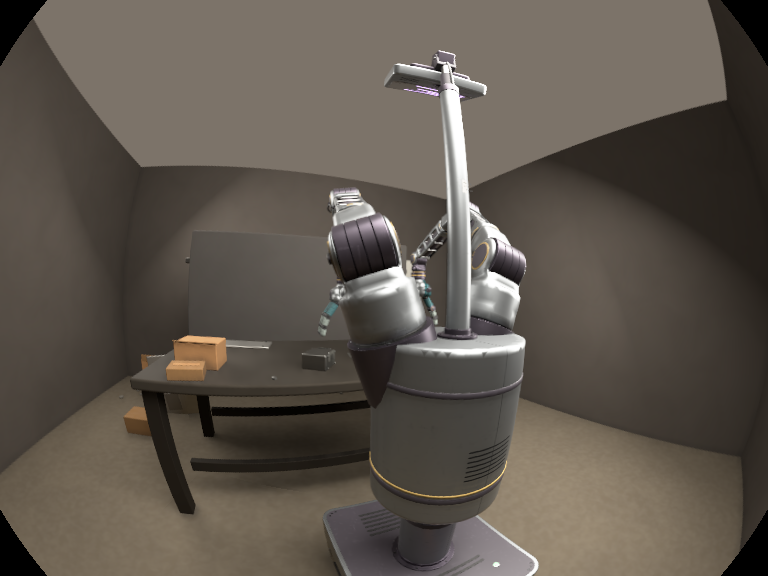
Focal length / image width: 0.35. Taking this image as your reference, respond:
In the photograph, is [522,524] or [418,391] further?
[522,524]

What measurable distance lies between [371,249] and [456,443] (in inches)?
15.16

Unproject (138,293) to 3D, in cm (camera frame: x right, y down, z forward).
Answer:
(-287.1, 6.4, 219.0)

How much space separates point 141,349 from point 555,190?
16.088 feet

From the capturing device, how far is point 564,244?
212.6 cm

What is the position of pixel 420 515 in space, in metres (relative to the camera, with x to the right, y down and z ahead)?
(0.077, 0.479, 0.416)

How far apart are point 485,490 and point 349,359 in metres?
1.057

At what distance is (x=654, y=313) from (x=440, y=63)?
221.3 centimetres

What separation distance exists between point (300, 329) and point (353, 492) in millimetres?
1240

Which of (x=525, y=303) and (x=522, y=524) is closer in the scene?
(x=522, y=524)

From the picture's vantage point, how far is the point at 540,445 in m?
1.514

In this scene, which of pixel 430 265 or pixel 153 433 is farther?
pixel 430 265

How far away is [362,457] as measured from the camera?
1205 millimetres

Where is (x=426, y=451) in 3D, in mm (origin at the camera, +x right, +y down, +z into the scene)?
(78, 299, 422)

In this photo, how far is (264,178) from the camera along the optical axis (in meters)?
2.838

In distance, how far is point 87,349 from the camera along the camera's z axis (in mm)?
1326

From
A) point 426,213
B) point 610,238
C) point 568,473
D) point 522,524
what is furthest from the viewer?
point 426,213

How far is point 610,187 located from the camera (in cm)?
161.5

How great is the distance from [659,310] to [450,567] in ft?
7.074

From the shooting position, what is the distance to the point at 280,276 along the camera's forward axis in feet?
6.302

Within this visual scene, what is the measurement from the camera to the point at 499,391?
1.384ft

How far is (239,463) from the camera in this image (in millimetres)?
950

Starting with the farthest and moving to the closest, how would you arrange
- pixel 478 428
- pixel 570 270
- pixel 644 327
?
1. pixel 570 270
2. pixel 644 327
3. pixel 478 428
